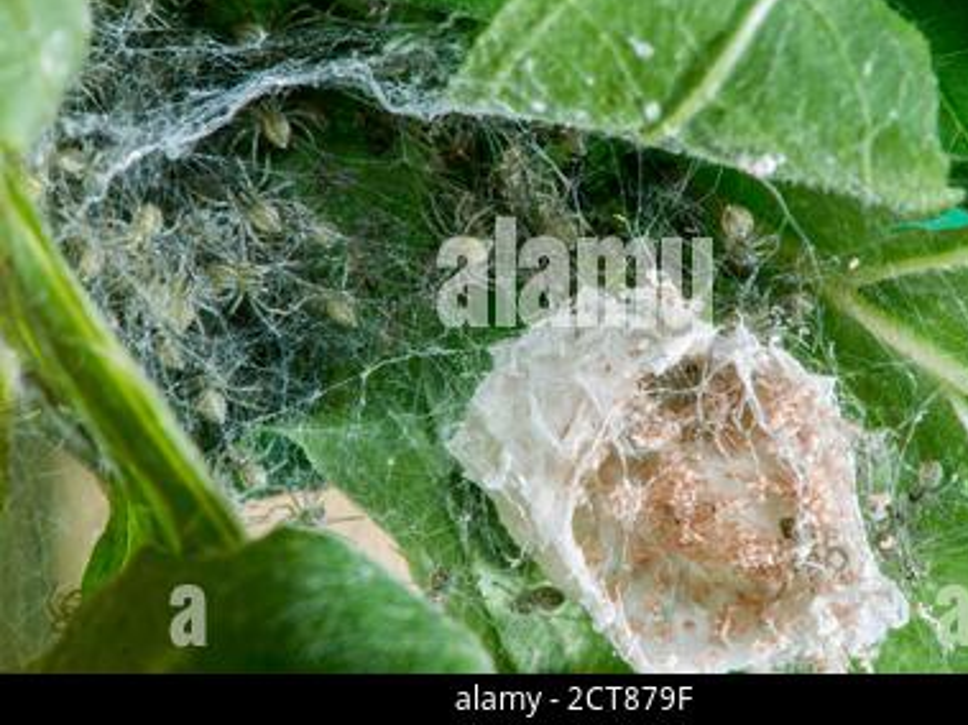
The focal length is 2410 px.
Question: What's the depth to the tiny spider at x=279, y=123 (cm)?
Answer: 12.0

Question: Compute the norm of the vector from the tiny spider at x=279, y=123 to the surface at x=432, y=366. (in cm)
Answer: 1.5

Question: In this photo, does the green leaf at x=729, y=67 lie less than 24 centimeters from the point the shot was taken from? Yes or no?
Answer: yes

